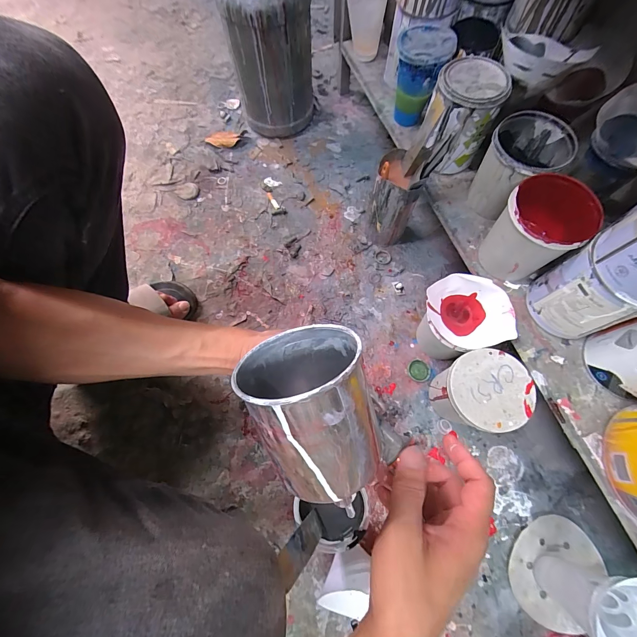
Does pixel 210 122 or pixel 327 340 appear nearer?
pixel 327 340

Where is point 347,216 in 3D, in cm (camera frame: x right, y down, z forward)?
(6.4, -22.4, 68.9)

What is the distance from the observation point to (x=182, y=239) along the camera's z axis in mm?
674

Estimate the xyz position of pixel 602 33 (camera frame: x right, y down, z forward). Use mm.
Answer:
(410, -412, 454)

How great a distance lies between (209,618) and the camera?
19.7cm

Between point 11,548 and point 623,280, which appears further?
point 623,280

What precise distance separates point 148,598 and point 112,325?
21.3 cm

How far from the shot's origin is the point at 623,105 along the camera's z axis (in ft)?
1.396

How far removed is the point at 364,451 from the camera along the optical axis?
0.629 feet

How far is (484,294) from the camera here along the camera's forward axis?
1.618 ft

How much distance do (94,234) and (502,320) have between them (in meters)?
0.536

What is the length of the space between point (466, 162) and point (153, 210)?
0.646 metres

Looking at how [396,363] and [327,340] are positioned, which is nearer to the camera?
[327,340]

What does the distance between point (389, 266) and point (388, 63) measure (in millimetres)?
401

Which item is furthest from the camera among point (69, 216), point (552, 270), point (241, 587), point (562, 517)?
point (562, 517)

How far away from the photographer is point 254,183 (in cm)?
72.2

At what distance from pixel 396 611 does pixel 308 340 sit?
7.04 inches

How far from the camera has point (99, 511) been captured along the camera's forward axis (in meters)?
0.252

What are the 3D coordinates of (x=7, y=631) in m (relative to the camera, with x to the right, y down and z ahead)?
(-0.200, 0.202, 0.203)

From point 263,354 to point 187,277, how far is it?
48.8 cm

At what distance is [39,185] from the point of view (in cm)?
24.7

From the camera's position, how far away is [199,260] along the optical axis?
0.657 meters

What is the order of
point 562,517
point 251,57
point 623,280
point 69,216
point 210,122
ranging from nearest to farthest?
point 69,216 → point 623,280 → point 562,517 → point 251,57 → point 210,122
